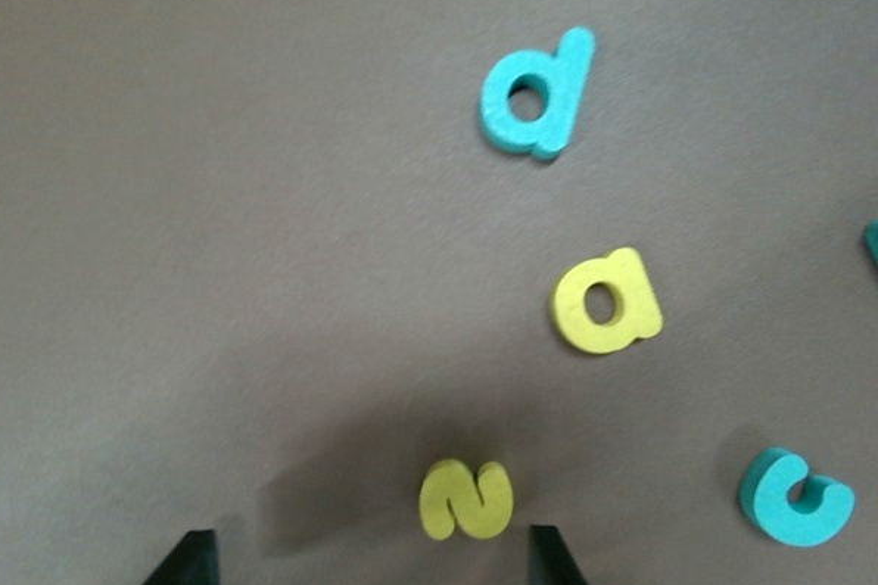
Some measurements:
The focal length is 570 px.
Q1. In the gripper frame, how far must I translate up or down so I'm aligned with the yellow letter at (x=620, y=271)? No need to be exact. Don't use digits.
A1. Up: three inches

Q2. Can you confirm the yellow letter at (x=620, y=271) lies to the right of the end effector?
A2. Yes

